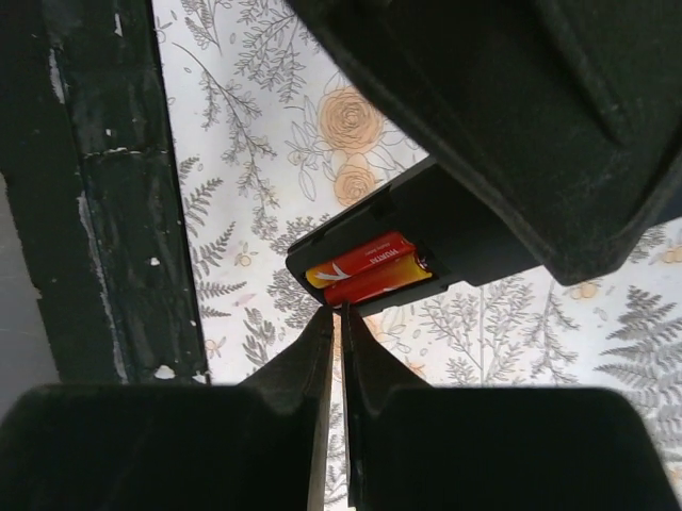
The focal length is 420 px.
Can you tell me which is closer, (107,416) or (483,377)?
(107,416)

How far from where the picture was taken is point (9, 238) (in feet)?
0.965

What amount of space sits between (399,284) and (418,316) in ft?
0.570

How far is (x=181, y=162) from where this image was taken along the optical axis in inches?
10.58

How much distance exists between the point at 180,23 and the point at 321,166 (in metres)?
0.116

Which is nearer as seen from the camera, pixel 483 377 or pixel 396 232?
pixel 396 232

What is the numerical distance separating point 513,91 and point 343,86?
20.1 cm

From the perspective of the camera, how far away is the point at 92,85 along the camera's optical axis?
0.853 feet

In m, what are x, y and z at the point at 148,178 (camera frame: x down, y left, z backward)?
(-0.054, 0.128, -0.277)

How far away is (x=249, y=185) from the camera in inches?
10.67

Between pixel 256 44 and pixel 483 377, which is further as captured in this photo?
pixel 483 377

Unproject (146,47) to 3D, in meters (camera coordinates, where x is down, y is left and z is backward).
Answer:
(-0.130, 0.119, -0.252)

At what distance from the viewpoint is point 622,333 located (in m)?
0.286

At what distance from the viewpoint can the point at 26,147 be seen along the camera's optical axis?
273 mm

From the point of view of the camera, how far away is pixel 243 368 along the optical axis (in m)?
0.314

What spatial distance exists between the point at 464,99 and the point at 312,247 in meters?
0.076

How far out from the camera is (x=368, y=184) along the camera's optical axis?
266 millimetres

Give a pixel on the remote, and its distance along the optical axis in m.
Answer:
(458, 234), 0.102 m
